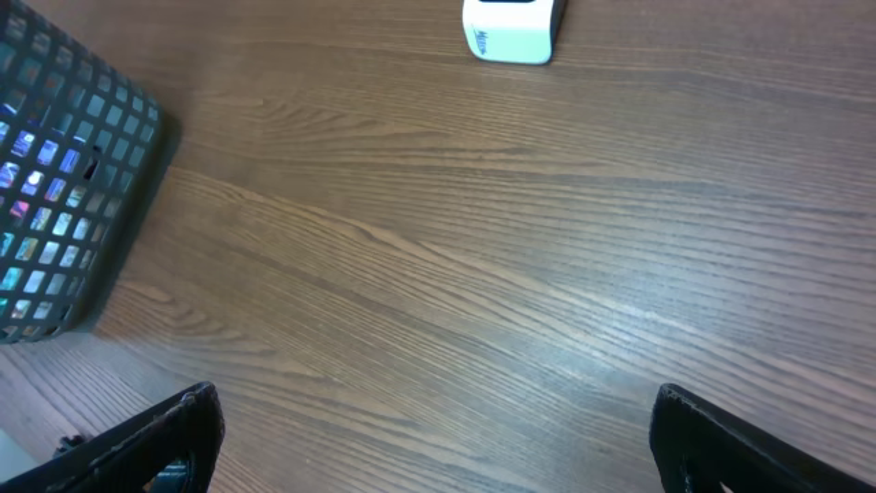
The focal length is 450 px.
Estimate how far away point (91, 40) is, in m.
0.80
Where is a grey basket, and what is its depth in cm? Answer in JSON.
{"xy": [84, 122], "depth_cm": 50.3}
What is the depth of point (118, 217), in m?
0.59
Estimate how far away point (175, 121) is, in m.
0.65
